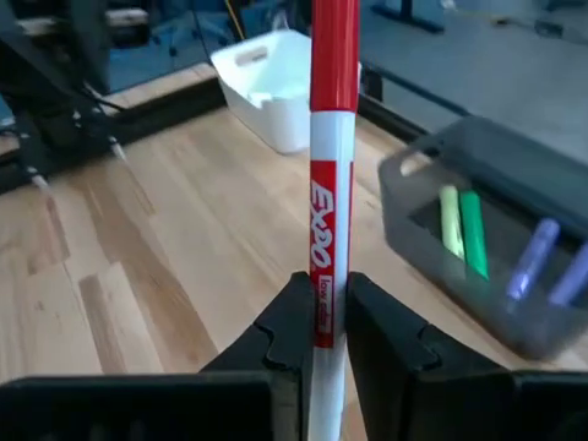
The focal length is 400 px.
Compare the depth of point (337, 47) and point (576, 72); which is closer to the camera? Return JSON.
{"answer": "point (337, 47)"}
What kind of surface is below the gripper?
It is a light wooden tabletop with some darker brown strips.
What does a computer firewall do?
A firewall monitors network traffic and blocks connections that its rules don't allow.
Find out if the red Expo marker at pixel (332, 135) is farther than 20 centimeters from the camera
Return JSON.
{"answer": false}
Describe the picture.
A black gripper holds a red and white Expo marker upright over a wooden table, with a white bin and a grey bin of colored markers behind it.
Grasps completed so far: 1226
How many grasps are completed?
So far, 1226 grasps have been completed.
